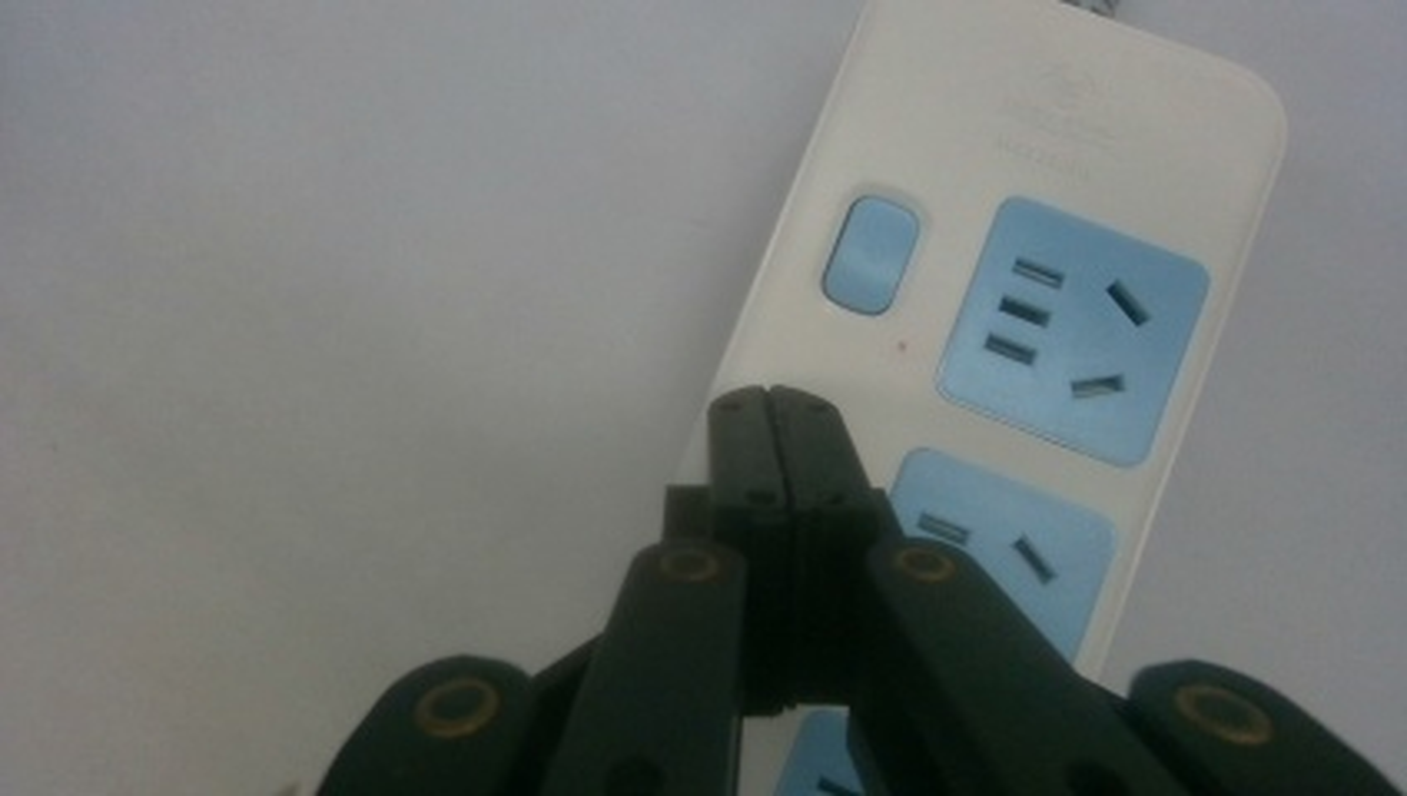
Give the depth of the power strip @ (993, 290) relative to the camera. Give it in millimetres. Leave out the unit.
112

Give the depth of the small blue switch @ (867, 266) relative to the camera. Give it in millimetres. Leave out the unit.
113

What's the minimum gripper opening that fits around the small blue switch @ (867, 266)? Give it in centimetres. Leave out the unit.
1.1

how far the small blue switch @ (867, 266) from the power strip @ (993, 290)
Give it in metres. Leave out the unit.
0.020

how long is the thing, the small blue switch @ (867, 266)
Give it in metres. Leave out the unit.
0.018

